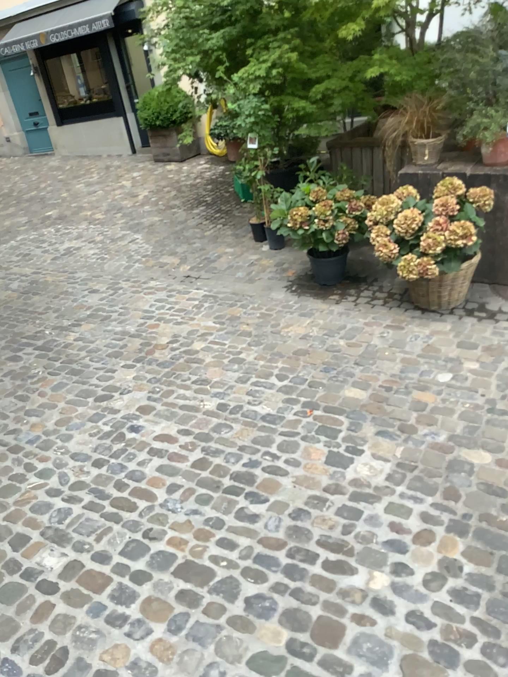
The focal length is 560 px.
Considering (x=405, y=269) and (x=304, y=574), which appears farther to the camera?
(x=405, y=269)

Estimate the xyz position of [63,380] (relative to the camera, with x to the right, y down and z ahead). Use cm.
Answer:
(-111, 29, 330)

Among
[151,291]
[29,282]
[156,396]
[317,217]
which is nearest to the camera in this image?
[156,396]

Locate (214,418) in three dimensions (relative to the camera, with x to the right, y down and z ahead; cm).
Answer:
(-19, 42, 274)

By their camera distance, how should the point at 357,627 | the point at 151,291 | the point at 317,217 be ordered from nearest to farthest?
the point at 357,627
the point at 317,217
the point at 151,291

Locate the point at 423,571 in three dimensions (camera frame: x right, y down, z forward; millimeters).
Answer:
(547, 771, 1799)

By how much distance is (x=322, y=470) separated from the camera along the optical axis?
7.53 ft

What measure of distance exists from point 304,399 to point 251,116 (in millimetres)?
2928

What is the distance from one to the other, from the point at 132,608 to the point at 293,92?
4.09 m

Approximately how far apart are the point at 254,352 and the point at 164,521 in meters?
1.35

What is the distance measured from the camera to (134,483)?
7.77ft

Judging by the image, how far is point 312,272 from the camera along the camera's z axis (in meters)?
4.11

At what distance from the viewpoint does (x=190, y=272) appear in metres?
4.73

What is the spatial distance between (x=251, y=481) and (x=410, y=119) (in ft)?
9.00

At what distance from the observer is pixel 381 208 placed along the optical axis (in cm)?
340

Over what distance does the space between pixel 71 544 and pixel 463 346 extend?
2192 mm

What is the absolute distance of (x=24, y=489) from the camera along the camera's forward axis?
244 cm

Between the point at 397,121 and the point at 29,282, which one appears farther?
the point at 29,282

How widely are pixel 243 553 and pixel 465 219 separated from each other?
7.96 ft

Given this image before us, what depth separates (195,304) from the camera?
4.09 meters

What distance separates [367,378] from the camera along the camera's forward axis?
2877mm

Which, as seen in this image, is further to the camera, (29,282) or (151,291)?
(29,282)

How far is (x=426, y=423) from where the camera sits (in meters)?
2.49
